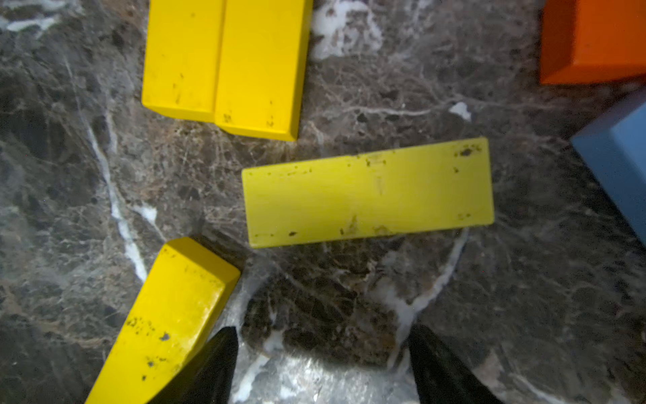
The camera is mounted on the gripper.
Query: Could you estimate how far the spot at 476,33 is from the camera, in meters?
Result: The depth is 0.091 m.
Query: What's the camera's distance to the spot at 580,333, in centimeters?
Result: About 9.2 cm from the camera.
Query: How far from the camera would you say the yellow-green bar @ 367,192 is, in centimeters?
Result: Depth: 8.3 cm.
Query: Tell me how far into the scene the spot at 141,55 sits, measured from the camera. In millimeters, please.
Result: Looks like 102 mm.
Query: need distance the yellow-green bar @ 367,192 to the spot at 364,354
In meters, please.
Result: Estimated: 0.067 m.
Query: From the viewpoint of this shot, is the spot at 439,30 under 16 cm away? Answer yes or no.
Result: yes
